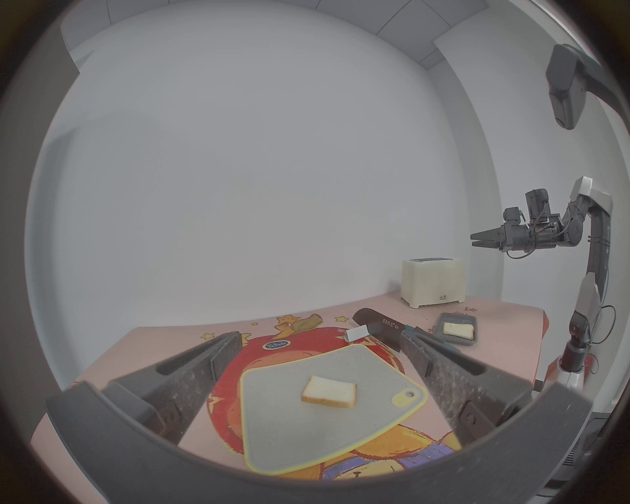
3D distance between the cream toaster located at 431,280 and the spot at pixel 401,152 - 68.3 cm
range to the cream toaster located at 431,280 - 51.7 cm
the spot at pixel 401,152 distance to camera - 78.0 cm
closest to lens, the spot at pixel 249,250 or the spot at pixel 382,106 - The spot at pixel 249,250
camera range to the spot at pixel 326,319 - 51.3 cm
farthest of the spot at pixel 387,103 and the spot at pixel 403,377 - The spot at pixel 387,103
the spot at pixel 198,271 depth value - 45.9 cm
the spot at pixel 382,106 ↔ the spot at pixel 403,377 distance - 117.6 cm
